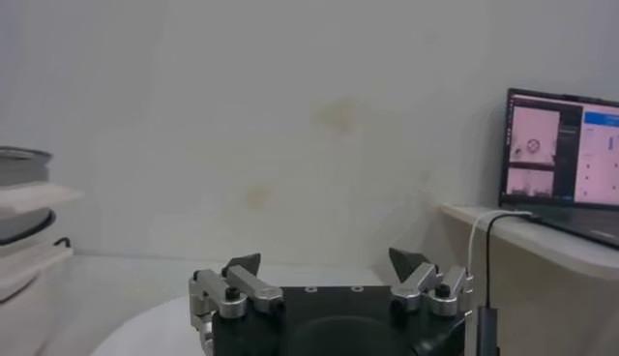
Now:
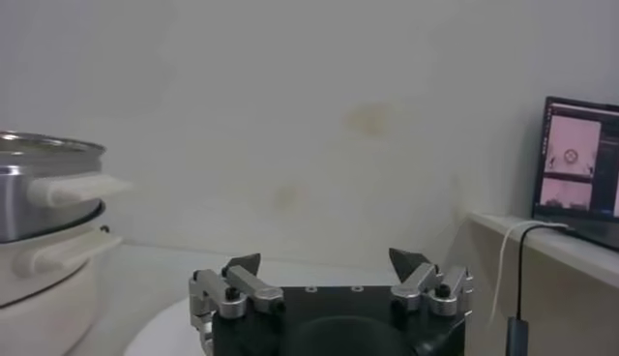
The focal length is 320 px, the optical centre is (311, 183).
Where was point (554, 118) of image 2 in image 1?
[516, 109]
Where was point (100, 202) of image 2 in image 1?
[49, 213]
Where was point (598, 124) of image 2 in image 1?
[557, 114]
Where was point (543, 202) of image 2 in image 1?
[509, 191]
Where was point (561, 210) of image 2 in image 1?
[526, 198]
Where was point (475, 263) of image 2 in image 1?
[448, 255]
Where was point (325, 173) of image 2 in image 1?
[295, 172]
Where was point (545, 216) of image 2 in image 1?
[512, 204]
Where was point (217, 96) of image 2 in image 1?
[180, 97]
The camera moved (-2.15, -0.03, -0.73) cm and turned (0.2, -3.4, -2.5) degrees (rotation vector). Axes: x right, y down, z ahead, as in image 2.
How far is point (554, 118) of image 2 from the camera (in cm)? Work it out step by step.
Same point in image 1: (516, 109)
Lens distortion: small
Corrected for the turn = (516, 109) rotated by (-0.2, 3.4, 2.5) degrees = (547, 117)
Shift in x = 547 - 554 = -7 px, too small to triangulate
Depth ≈ 64.8 cm
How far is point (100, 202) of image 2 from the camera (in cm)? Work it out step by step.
Same point in image 1: (49, 213)
Lens distortion: small
Corrected for the turn = (49, 213) rotated by (-0.2, 3.4, 2.5) degrees = (78, 202)
Shift in x = 78 - 100 = -22 px
Pixels from centre = 78 - 311 = -233 px
Depth = (focal length × move right - pixels from centre × move ahead) / shift = (320 × (-2.15) - (-233) × (-0.73)) / (-22) = (-688 - 170.09) / (-22) = -858.09 / (-22) = 39.0 cm
